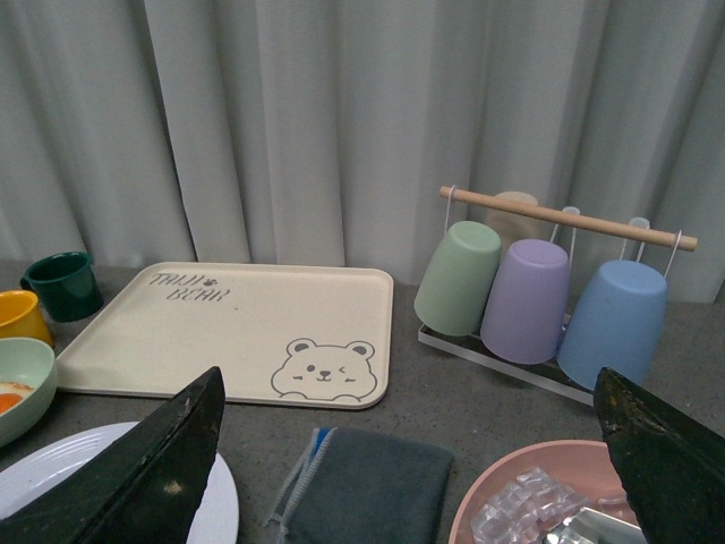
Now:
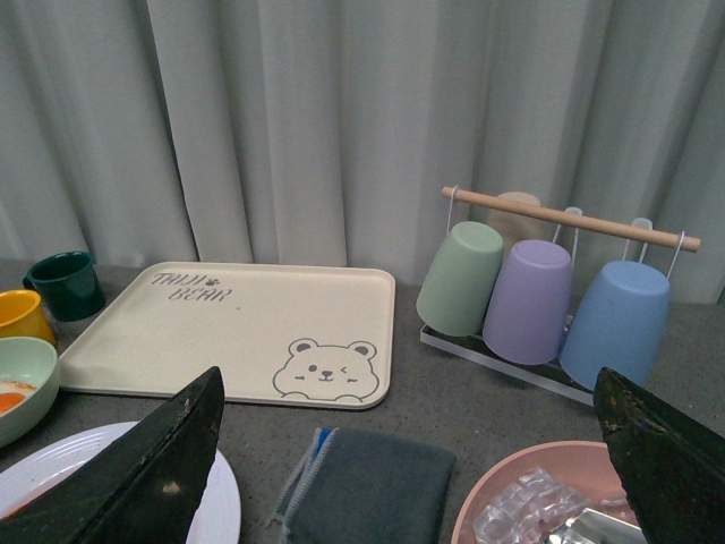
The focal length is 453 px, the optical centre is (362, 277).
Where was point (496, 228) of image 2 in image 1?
[494, 227]
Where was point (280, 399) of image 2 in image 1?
[278, 399]
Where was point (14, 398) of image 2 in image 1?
[11, 399]
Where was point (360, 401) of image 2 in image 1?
[358, 401]
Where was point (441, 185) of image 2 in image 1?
[439, 184]
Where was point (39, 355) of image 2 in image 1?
[36, 355]
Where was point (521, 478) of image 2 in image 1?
[519, 478]
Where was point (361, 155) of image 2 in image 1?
[359, 155]
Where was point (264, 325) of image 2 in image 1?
[262, 325]
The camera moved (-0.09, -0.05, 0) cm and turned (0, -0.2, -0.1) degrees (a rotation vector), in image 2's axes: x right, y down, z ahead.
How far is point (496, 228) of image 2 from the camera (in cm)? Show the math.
In image 1: (494, 227)
Lens distortion: small
Corrected for the turn = (494, 227) rotated by (0, 0.2, 0.1) degrees = (496, 227)
Parallax in y = 227 − 228 = -1 px, too small to triangulate
Estimated depth ≈ 53.3 cm
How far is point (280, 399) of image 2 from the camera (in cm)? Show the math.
In image 1: (278, 399)
Lens distortion: small
Corrected for the turn = (278, 399) rotated by (0, 0.2, 0.1) degrees = (279, 399)
Parallax in x = 279 − 280 = -1 px, too small to triangulate
Estimated depth ≈ 46.5 cm
